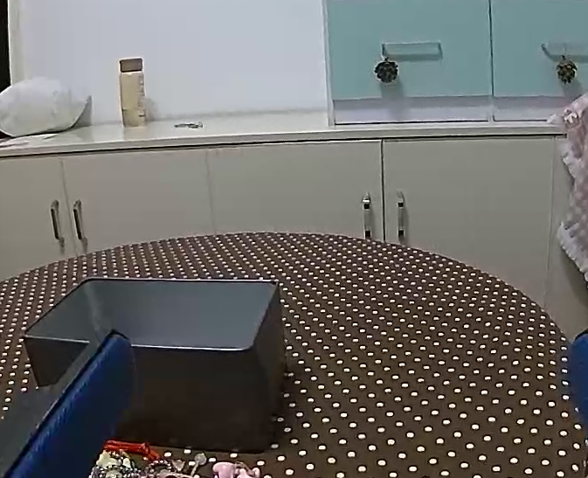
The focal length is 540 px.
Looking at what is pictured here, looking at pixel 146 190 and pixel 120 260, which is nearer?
pixel 120 260

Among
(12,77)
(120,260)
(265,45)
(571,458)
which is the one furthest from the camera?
(12,77)

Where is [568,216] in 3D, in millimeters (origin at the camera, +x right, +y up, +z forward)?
(590, 40, 1062)

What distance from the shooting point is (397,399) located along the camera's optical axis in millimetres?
322

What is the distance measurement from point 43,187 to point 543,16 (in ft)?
4.09

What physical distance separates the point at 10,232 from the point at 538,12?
139.7 cm

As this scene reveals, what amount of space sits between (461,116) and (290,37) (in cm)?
60.0

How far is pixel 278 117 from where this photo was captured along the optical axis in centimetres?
142.4

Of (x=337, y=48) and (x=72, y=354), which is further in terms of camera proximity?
(x=337, y=48)

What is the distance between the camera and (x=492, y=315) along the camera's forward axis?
405mm

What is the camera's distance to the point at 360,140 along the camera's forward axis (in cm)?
109.1

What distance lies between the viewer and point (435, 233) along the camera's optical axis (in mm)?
1127

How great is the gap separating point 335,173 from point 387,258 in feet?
1.93

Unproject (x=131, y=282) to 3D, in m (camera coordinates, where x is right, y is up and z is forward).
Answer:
(-0.112, -0.031, 0.361)

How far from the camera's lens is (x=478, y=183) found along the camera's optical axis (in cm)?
108.1

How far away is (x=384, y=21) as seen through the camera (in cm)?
109.5

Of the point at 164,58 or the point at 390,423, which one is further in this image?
the point at 164,58

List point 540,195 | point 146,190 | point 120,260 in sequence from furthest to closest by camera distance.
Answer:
point 146,190 > point 540,195 > point 120,260

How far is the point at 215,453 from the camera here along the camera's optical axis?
0.936ft

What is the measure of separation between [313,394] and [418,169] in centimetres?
83.0

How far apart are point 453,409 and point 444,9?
100.1 centimetres

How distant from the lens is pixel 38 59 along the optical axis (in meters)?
1.62

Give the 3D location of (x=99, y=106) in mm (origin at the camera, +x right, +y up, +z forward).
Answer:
(-639, 413, 1636)
